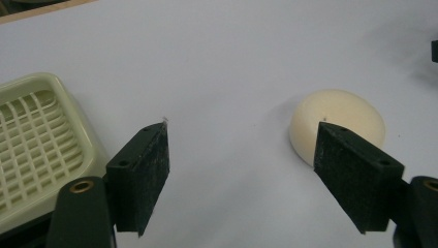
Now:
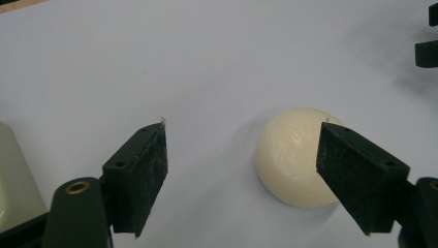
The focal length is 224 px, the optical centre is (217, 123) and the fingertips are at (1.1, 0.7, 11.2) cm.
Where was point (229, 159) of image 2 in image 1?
[266, 133]
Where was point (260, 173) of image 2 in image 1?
[294, 144]
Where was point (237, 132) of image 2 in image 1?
[271, 112]
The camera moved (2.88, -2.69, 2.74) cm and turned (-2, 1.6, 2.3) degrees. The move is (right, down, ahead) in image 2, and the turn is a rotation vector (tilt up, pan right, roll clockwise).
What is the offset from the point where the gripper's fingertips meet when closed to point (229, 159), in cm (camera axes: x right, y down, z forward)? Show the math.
In image 1: (266, 133)
Lens distortion: small
With the camera's turn undone = (266, 133) rotated by (2, -1.6, -2.3) degrees = (260, 123)
Parallax in y = 123 - 159 = -36 px
Pixels from centre = 123 - 123 = 0 px
Depth = (focal length × move down - pixels from centre × move ahead) / parallax = (224 × (-2.69) - 0 × 2.74) / (-36) = (-602.56 - 0) / (-36) = -602.56 / (-36) = 16.7 cm
Right of the camera = (x - centre x) × depth / focal length = (229 - 217) × 16.7 / 224 = 0.9 cm
Down from the camera = (y - centre y) × depth / focal length = (159 - 123) × 16.7 / 224 = 2.7 cm
From the fingertips = (right, down, depth) - fingertips = (0.9, 2.7, 16.7) - (1.1, 0.7, 11.2) = (-0.2, 2.0, 5.5) cm
Would closing now pinch that exact spot? no
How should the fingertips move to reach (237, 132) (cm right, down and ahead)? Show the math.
In image 1: (271, 112)
Lens distortion: small
With the camera's turn undone = (271, 112) rotated by (2, -1.6, -2.3) degrees = (264, 102)
Parallax in y = 102 - 132 = -30 px
Pixels from centre = 102 - 123 = -21 px
Depth = (focal length × move down - pixels from centre × move ahead) / parallax = (224 × (-2.69) - (-21) × 2.74) / (-30) = (-602.56 - (-57.54)) / (-30) = -545.02 / (-30) = 18.2 cm
Right of the camera = (x - centre x) × depth / focal length = (237 - 217) × 18.2 / 224 = 1.6 cm
Down from the camera = (y - centre y) × depth / focal length = (132 - 123) × 18.2 / 224 = 0.7 cm
From the fingertips = (right, down, depth) - fingertips = (1.6, 0.7, 18.2) - (1.1, 0.7, 11.2) = (0.5, 0.0, 7.0) cm
Would closing now pinch that exact spot? no
